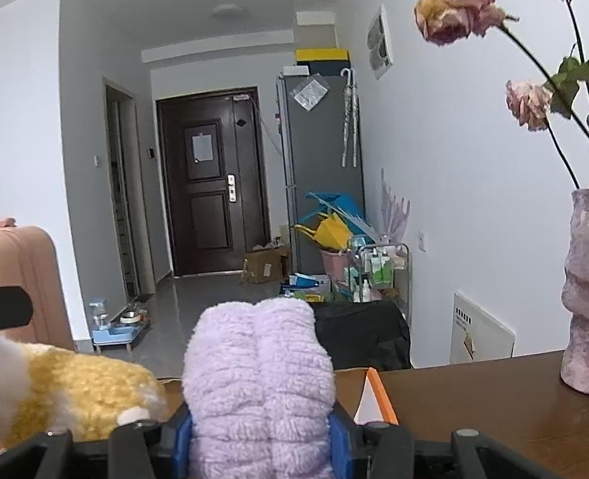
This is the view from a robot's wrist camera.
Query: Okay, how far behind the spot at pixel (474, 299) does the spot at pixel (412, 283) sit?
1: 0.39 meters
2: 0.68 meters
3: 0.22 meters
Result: 2: 0.68 meters
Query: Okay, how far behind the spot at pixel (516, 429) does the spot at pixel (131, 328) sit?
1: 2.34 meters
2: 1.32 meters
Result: 1: 2.34 meters
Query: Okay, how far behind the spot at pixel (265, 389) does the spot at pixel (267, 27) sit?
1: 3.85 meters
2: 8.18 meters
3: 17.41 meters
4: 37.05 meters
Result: 1: 3.85 meters
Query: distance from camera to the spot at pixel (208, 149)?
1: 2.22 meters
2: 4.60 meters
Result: 2: 4.60 meters
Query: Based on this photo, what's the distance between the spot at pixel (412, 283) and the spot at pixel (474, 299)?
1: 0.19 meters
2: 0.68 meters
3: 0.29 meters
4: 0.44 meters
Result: 2: 0.68 meters
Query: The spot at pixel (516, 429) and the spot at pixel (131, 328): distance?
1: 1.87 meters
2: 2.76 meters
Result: 2: 2.76 meters
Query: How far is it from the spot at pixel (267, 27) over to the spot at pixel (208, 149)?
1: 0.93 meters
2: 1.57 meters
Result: 2: 1.57 meters
